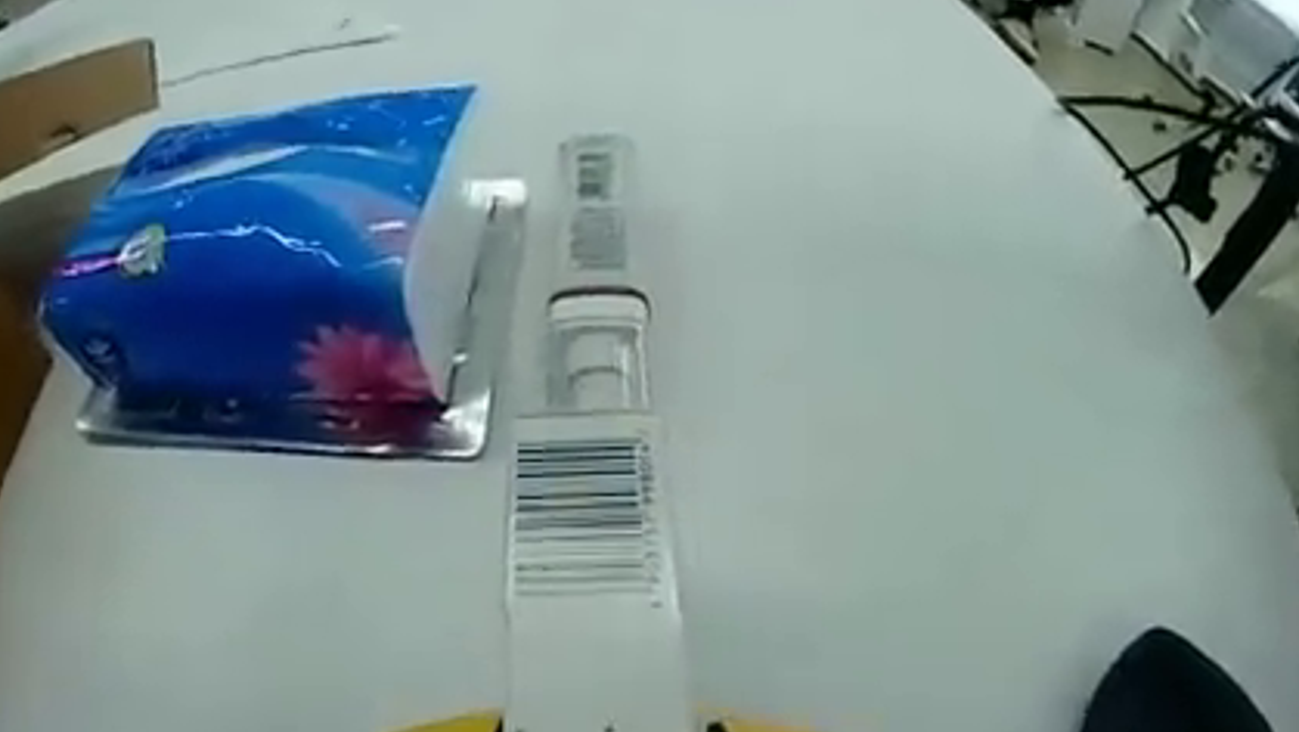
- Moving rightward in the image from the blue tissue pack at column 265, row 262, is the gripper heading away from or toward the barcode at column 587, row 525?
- toward
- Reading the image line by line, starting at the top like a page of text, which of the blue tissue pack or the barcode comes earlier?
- the blue tissue pack
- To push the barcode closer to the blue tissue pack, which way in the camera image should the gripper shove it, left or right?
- left
